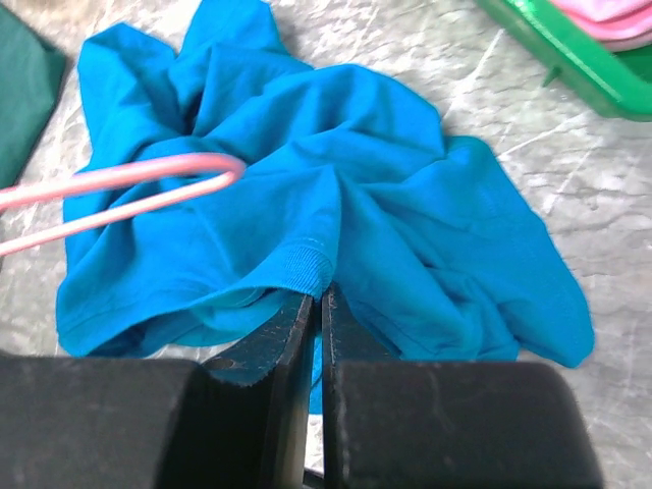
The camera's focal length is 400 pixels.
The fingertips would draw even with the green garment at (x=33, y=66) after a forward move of 244 mm.
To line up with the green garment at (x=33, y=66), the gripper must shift left.
